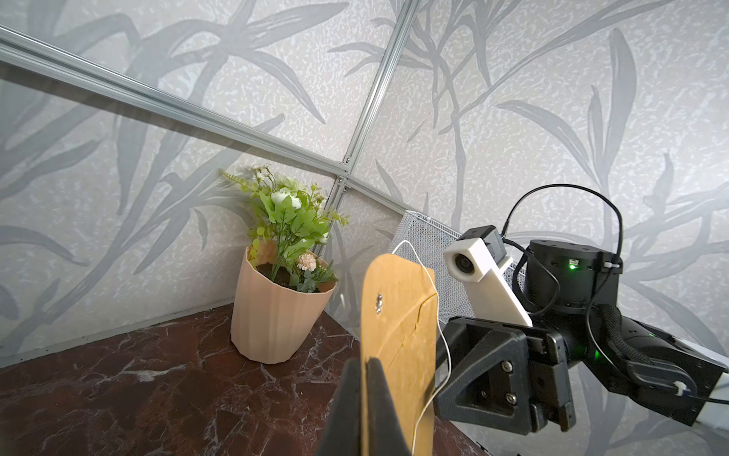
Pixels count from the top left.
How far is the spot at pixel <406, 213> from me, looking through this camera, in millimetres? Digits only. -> 653
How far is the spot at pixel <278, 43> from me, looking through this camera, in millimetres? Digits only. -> 498
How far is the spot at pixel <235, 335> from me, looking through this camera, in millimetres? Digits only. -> 520
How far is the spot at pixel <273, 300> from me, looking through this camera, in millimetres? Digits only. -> 460
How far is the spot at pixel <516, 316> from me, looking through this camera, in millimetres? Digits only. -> 222
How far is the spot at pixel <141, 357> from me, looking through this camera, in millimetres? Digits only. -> 431
